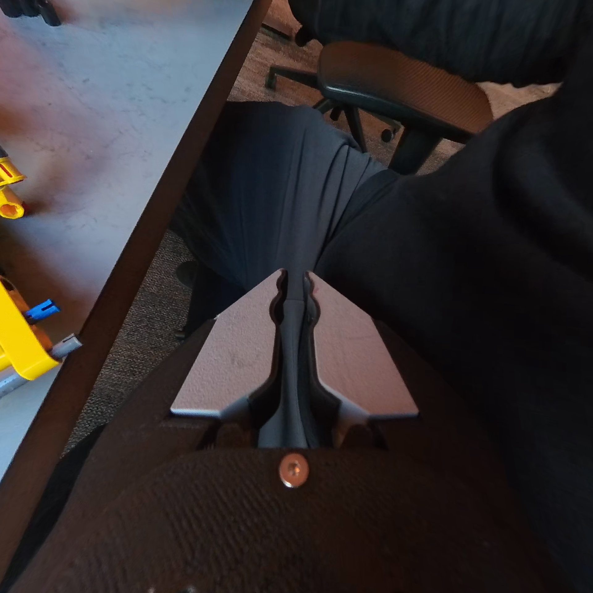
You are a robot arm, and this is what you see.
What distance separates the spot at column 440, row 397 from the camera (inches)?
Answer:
2.7 in
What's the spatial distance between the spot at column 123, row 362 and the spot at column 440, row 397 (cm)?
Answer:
80.4 cm
